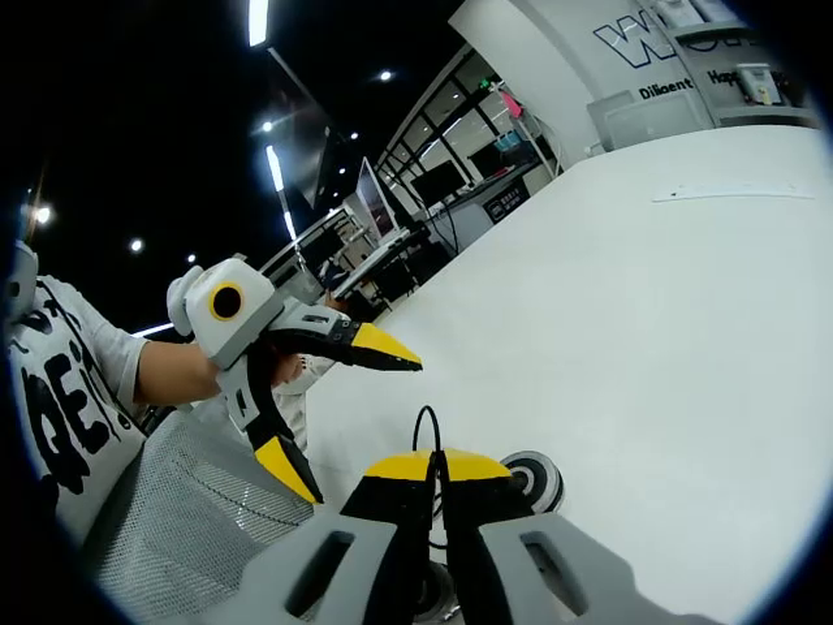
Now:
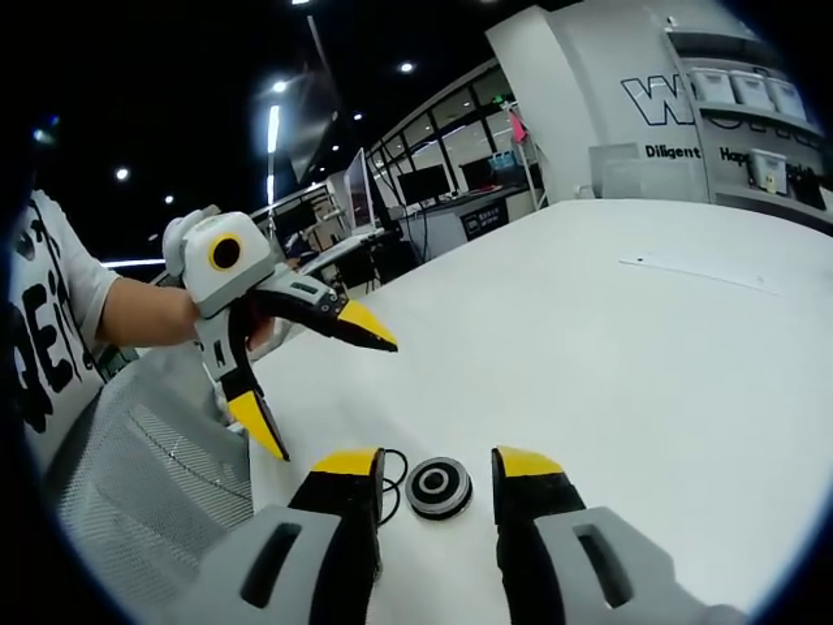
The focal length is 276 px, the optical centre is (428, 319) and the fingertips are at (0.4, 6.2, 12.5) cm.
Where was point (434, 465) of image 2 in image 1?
[513, 463]
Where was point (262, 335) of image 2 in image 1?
[286, 374]
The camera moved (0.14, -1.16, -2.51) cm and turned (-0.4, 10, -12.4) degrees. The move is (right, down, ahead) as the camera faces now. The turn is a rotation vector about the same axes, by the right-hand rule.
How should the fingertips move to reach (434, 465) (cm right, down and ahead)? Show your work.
Match in image 1: (513, 463)
Lens distortion: too large to triangulate
Depth ≈ 16.2 cm
Right of the camera ≈ 0.4 cm
Down from the camera ≈ 9.5 cm
Offset = (right, down, depth) − fingertips = (0.4, 9.5, 16.2) − (0.4, 6.2, 12.5) = (0.0, 3.3, 3.7) cm
Between the fingers? no
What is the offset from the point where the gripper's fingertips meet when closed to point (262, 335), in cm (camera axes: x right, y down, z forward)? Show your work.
Match in image 1: (286, 374)
Lens distortion: too large to triangulate
Depth ≈ 22.4 cm
Right of the camera ≈ -15.5 cm
Down from the camera ≈ 1.5 cm
Offset = (right, down, depth) − fingertips = (-15.5, 1.5, 22.4) − (0.4, 6.2, 12.5) = (-15.9, -4.7, 9.9) cm
Between the fingers? no
